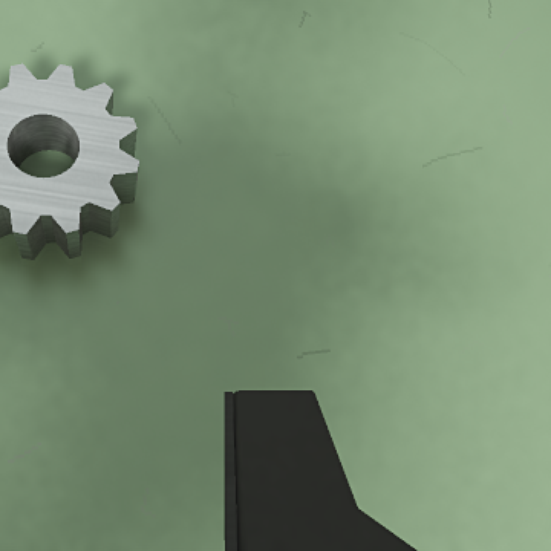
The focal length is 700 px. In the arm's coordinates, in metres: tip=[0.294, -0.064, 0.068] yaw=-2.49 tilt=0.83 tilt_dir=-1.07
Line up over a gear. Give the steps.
Gear: pixel (29, 132)
Where the gripper would land if lowered vertically: (100, 471)
Offset right in the picture: about -0.020 m
Offset up in the picture: about 0.077 m
Picture right, in the arm's axes = (cos(yaw), sin(yaw)) = (cos(-2.49), sin(-2.49)) = (-0.795, -0.606)
Picture up, in the arm's axes = (-sin(yaw), cos(yaw)) = (0.606, -0.795)
Move = offset right * picture right + offset up * picture up = -0.020 * (-0.795, -0.606) + 0.077 * (0.606, -0.795) = (0.063, -0.049) m
Target = tip + move = (0.294, -0.064) + (0.063, -0.049) = (0.357, -0.113) m
Distance to move = sqrt(0.063^2 + (-0.049)^2) = 0.080 m
Lined up already (within 0.02 m)? 0.080 >= 0.02, so no
